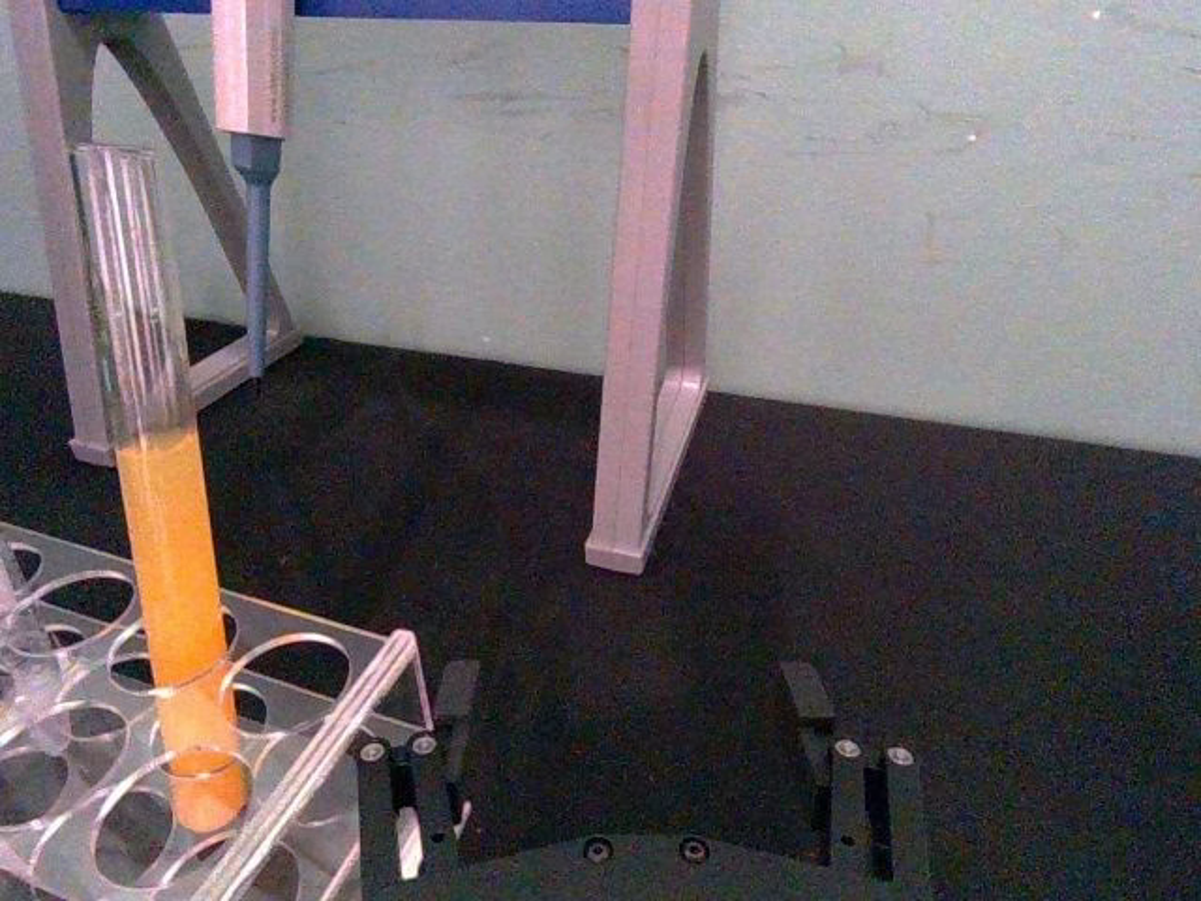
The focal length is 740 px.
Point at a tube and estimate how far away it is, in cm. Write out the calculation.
Location: (166, 545)
Edge pixels: (115, 147), (209, 830)
Size in the image = √((209 - 115)² + (830 - 147)²) = 689 px
True size ≈ 17.5 cm
Depth = focal length · true size / size in the image = 740 · 17.5 / 689 = 18.8 cm
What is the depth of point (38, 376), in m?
0.465
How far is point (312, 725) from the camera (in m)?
0.204
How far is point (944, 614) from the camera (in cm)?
29.7
